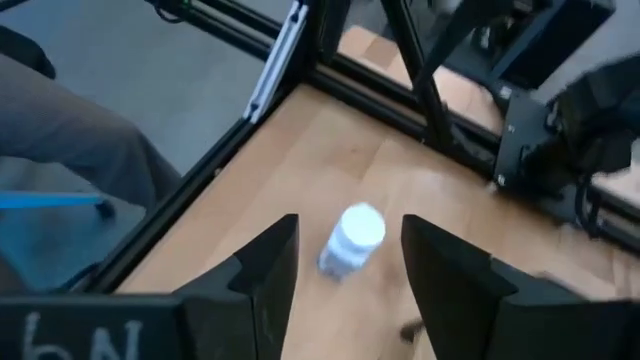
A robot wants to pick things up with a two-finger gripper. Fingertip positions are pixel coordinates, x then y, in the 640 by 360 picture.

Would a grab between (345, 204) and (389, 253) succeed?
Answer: Yes

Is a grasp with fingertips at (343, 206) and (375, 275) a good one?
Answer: Yes

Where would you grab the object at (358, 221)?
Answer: [[326, 220], [380, 261]]

